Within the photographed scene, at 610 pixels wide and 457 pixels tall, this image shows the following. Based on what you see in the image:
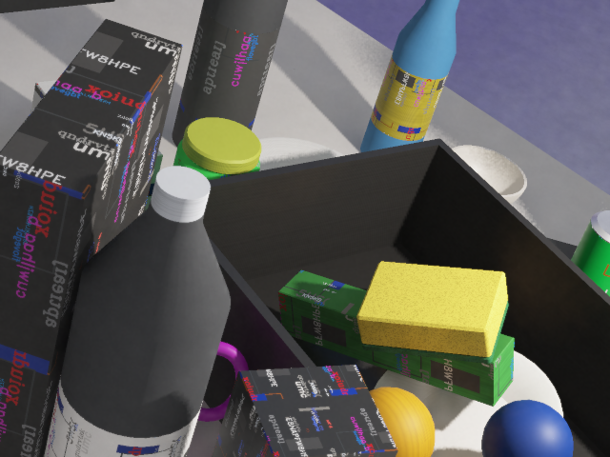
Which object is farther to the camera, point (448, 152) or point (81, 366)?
point (448, 152)

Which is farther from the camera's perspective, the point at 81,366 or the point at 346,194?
the point at 346,194

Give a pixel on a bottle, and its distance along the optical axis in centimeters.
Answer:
(144, 332), 72.5 centimeters

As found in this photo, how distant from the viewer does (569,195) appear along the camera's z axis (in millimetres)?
1420

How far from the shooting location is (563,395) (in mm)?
1124

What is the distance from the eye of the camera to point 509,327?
1.164m

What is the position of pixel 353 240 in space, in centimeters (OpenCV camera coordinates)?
(4.4, 1.1, 121.4)

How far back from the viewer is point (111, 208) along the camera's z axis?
0.807m

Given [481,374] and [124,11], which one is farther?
[124,11]

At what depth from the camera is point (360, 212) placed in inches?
46.98

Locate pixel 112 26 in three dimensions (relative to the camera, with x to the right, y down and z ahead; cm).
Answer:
(-12.5, -13.2, 85.9)

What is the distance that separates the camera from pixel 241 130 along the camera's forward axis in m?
1.149

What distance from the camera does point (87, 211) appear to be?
28.79 inches

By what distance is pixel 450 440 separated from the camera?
1.025 m

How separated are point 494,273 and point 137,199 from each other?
0.284 m

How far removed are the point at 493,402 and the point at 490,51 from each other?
2.459m

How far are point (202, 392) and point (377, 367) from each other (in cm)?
34.9

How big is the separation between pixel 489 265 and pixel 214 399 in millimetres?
296
